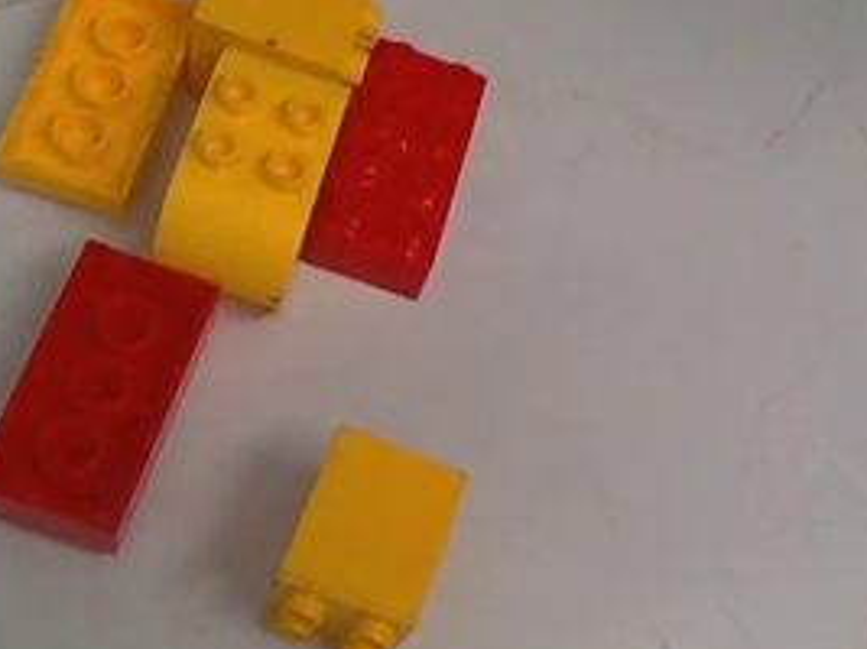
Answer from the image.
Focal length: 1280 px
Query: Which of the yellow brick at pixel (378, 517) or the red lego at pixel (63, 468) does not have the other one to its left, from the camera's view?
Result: the red lego
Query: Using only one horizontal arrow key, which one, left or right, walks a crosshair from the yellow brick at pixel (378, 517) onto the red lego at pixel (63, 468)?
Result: left
